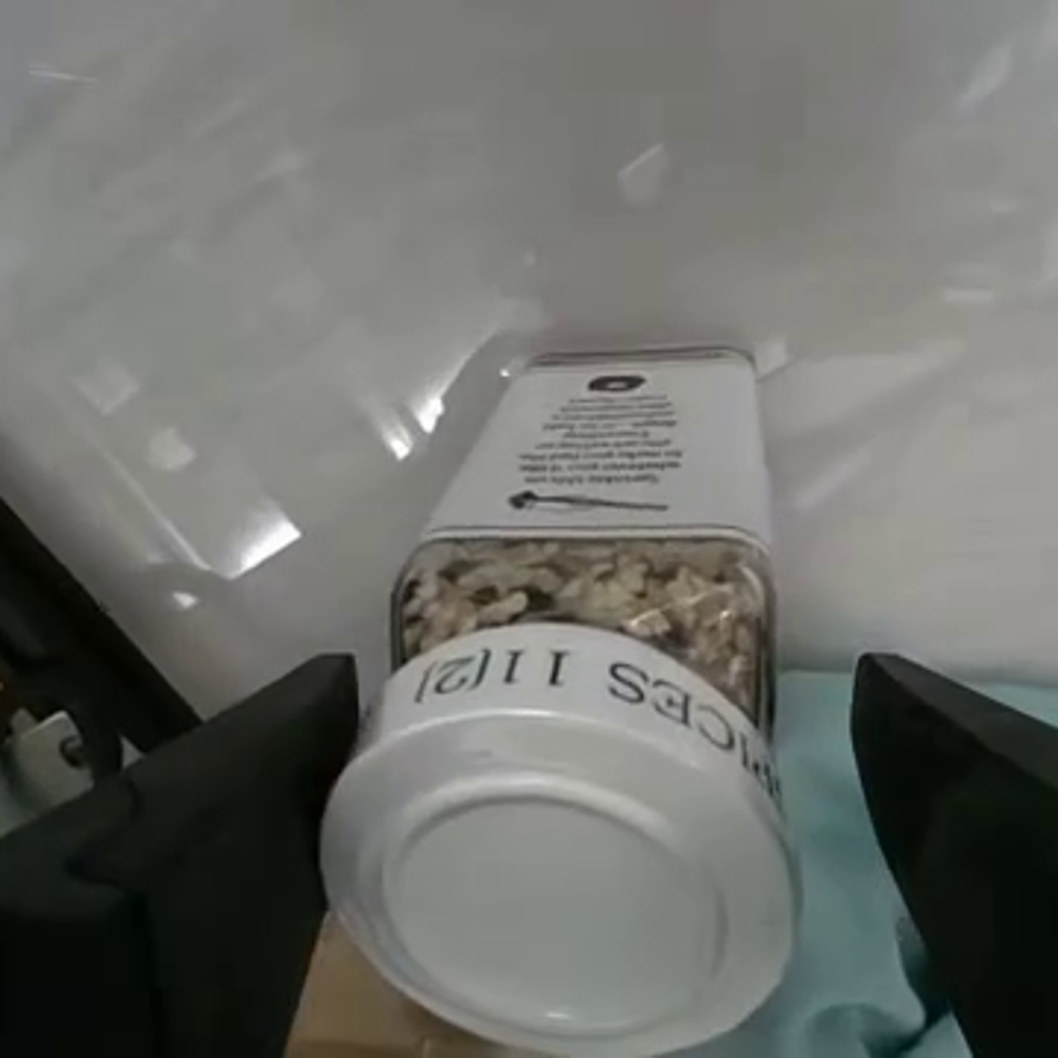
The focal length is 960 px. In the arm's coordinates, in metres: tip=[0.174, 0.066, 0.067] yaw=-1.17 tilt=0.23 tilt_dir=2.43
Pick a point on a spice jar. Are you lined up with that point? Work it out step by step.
Spice jar: pixel (559, 871)
Where the gripper would land: (617, 704)
Gap right in the image ≈ -0.001 m
Gap up in the image ≈ 0.002 m
Image right, in the arm's axes = (cos(yaw), sin(yaw)) = (cos(-1.17), sin(-1.17)) = (0.390, -0.921)
Image up, in the arm's axes = (-sin(yaw), cos(yaw)) = (0.921, 0.390)
Move = gap right × image right + gap up × image up = -0.001 × (0.390, -0.921) + 0.002 × (0.921, 0.390) = (0.001, 0.002) m
Goal = tip + move = (0.174, 0.066) + (0.001, 0.002) = (0.175, 0.068) m
Distance to move = √(0.001² + 0.002²) = 0.002 m
Lined up (within 0.02 m)? 0.002 < 0.02, so yes
